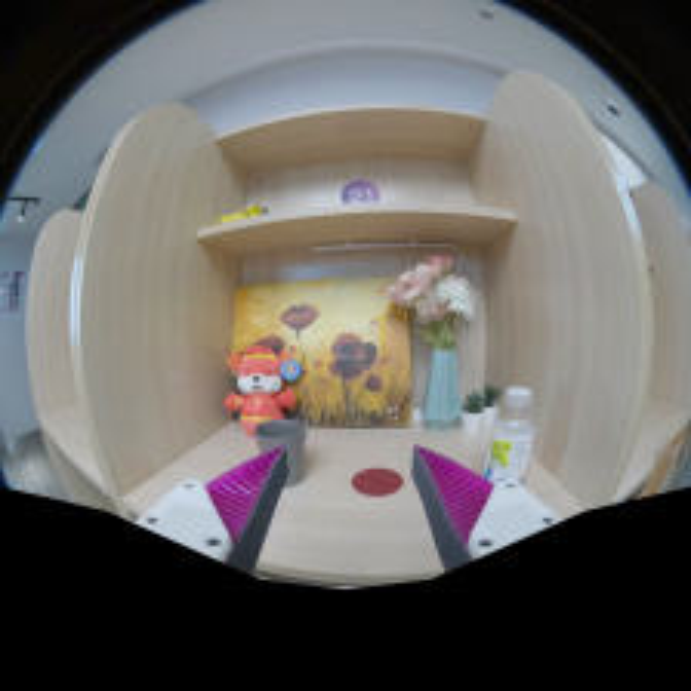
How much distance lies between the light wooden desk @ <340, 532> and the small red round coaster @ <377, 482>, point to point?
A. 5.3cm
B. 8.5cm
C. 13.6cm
C.
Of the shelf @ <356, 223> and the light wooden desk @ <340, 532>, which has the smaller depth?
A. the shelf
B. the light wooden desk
B.
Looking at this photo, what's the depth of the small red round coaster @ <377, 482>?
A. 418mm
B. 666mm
A.
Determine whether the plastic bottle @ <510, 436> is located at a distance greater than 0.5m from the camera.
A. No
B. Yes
A.
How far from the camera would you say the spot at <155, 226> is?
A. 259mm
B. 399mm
B.
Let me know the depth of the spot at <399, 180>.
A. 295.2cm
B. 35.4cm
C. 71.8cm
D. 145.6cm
C.
